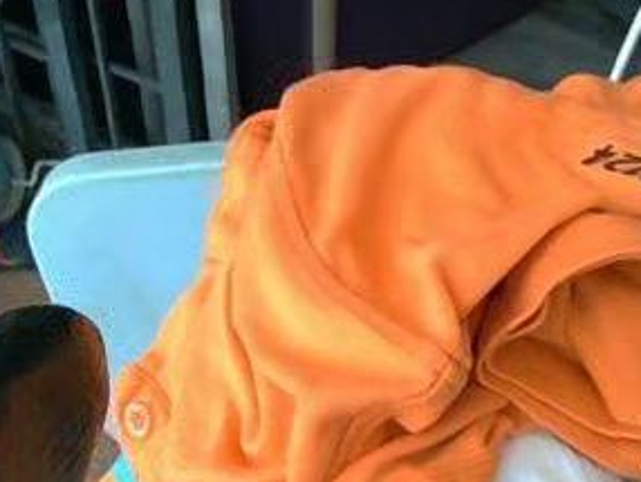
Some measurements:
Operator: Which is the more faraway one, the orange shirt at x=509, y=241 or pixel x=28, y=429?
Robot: The orange shirt at x=509, y=241 sits farther back.
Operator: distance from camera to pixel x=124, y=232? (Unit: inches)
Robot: It's roughly 19.1 inches from the lens.
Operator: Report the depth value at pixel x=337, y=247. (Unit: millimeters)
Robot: 257 millimeters, roughly.
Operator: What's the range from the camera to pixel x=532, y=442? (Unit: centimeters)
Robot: I'd say 24.0 centimeters.
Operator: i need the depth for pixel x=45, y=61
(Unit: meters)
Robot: Approximately 1.391 meters.
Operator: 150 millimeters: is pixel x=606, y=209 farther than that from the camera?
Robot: Yes
